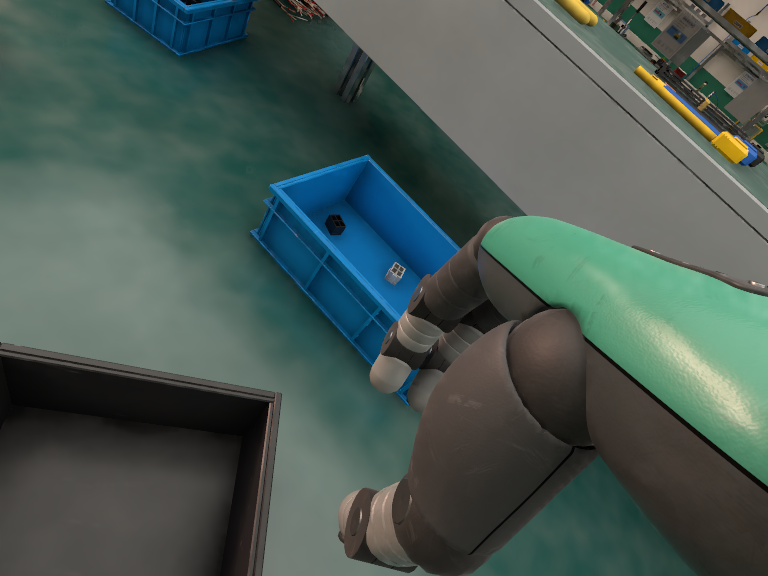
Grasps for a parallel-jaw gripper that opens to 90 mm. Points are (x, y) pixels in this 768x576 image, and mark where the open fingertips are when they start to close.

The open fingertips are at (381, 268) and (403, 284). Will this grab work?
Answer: Yes

